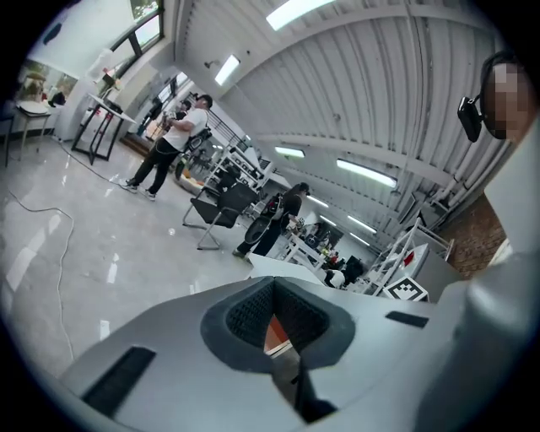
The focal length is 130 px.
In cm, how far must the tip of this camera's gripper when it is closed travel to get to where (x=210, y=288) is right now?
127.2

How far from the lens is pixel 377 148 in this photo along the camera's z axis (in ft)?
5.520

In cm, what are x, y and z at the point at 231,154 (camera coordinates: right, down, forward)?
(-137.4, -201.3, 401.0)

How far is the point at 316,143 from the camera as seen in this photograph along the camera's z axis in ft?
8.636

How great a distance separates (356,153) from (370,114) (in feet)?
2.781

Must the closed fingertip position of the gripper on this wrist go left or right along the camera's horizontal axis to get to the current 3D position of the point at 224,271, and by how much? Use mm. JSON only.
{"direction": "left", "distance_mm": 575}

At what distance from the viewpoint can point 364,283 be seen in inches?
80.35

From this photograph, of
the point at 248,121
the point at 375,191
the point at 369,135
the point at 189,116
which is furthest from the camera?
the point at 248,121

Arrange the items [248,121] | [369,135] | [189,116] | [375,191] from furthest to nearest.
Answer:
[248,121]
[375,191]
[369,135]
[189,116]

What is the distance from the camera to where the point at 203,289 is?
962 millimetres

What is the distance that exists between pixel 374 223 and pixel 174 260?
18.253 feet

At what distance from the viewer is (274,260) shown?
629mm

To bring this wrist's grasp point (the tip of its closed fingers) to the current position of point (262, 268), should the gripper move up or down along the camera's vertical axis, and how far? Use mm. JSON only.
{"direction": "down", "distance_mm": 160}

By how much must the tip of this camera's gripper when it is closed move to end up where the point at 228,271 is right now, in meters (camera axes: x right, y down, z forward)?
(-0.549, 0.657, 1.346)

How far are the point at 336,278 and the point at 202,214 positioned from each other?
3854 millimetres

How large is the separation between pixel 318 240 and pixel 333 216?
303.1cm

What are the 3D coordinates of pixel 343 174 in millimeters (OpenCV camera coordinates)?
(1986, -1101, 3187)

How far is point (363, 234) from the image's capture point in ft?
14.508

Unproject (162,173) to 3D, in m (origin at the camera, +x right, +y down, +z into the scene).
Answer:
(-1.543, -0.572, 1.429)

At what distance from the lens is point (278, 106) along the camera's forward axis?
2413 millimetres

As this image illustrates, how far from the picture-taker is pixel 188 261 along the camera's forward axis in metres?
1.118

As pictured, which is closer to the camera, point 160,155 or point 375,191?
point 160,155

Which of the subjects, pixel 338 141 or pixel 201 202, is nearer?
pixel 201 202

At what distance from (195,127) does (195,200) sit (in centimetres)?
95.0

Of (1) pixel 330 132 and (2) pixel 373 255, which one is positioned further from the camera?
(2) pixel 373 255

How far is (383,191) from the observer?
2527 mm

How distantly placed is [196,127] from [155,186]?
3.245 ft
